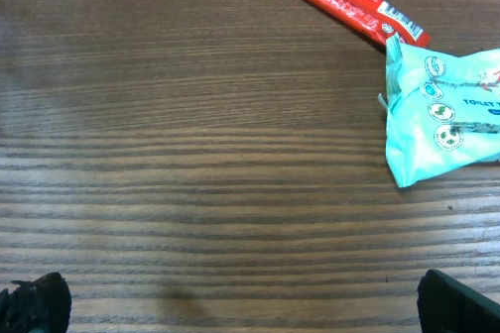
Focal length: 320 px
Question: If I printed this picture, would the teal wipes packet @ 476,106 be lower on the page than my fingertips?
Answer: No

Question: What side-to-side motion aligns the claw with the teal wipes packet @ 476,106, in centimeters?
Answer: Right: 12.3 cm

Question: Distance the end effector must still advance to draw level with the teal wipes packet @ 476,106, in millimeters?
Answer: 102 mm

